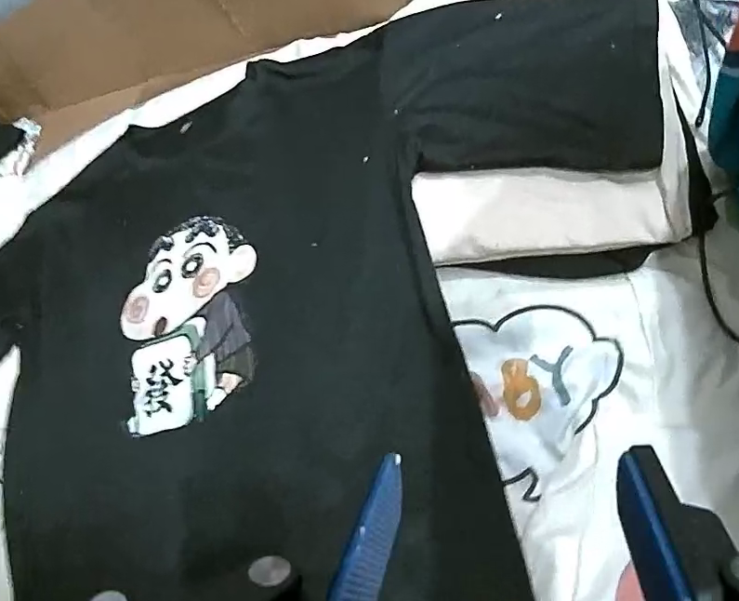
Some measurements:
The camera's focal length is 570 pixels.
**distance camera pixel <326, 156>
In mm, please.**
472 mm.

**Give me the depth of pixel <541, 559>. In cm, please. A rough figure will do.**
32 cm.

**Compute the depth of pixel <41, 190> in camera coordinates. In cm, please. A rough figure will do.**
64 cm.

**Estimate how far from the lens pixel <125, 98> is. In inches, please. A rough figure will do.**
26 in.

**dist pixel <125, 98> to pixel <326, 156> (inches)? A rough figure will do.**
14 in.

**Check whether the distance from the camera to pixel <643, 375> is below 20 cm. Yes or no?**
No.

